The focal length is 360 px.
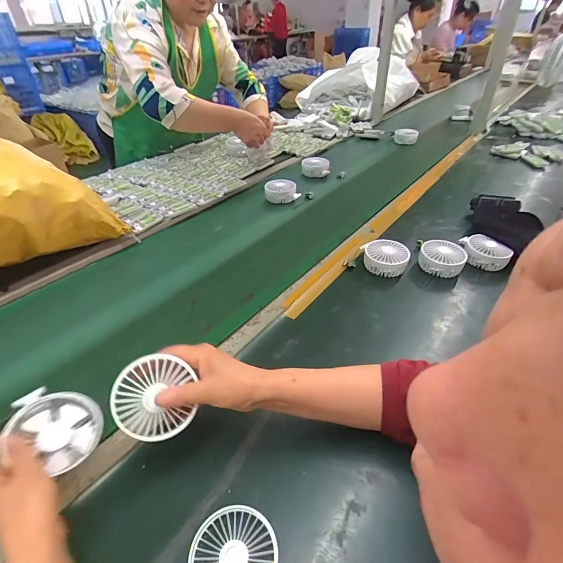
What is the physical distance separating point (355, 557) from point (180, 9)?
3.978 ft

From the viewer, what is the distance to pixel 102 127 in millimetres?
1202

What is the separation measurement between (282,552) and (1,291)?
68.0 centimetres

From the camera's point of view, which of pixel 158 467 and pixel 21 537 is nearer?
pixel 21 537

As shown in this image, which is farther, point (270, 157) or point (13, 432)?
point (270, 157)

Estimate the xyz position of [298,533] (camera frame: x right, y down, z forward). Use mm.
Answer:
(18, 268, 380)

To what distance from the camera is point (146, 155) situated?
1246 millimetres

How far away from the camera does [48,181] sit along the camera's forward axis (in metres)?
0.718

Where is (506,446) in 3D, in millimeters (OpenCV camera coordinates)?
(231, 170, 367)

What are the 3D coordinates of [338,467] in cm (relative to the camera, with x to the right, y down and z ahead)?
(6.9, 22.4, 43.1)

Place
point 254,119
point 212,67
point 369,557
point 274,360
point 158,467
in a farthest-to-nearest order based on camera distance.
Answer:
point 212,67 → point 254,119 → point 274,360 → point 158,467 → point 369,557

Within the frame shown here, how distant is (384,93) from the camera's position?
1574mm

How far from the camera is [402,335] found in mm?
617

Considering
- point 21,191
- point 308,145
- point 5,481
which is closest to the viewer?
point 5,481

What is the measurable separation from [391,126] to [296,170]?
2.225 ft

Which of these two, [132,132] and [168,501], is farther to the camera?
[132,132]

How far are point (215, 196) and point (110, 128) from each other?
0.540 m

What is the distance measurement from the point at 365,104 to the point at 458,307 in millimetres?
1337

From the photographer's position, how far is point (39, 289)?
69.2 cm

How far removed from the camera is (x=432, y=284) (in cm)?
70.4

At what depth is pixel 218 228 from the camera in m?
0.879

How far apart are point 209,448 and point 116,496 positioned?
0.108 metres

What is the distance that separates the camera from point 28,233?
679 millimetres
